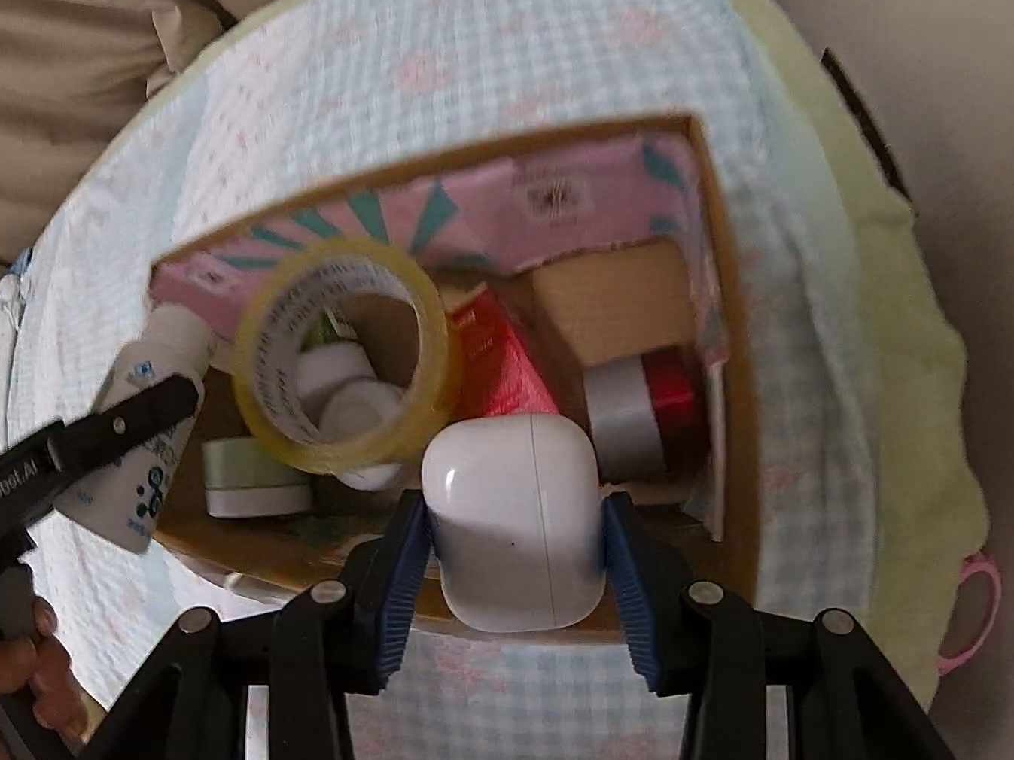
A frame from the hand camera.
Input: Setting something down next to the red packet at <503, 363> but not between the red packet at <503, 363> and the pale green jar, which side of the red packet at <503, 363> should it go, right or left?
Output: right
Input: If the pale green jar were exchanged with the red packet at <503, 363>, would the pale green jar have to travel leftward in the camera's view?
Output: no
